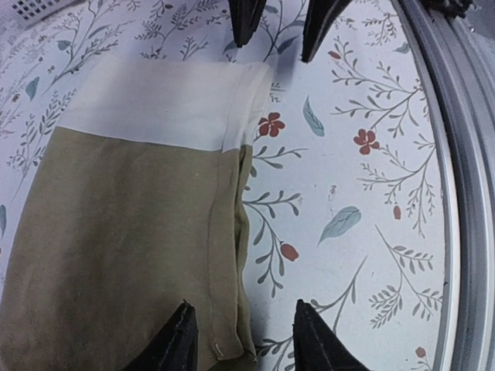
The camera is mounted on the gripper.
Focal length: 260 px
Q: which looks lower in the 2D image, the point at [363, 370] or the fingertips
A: The point at [363, 370]
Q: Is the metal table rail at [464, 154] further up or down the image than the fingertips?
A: Up
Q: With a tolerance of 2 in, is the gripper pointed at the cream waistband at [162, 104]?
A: No
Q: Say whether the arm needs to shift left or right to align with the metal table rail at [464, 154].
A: Right
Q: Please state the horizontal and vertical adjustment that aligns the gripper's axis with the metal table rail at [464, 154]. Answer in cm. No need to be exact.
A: 17 cm right, then 4 cm up
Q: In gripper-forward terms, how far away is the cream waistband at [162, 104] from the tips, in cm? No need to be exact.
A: 11 cm
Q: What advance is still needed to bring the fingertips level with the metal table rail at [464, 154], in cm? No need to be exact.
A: 9 cm
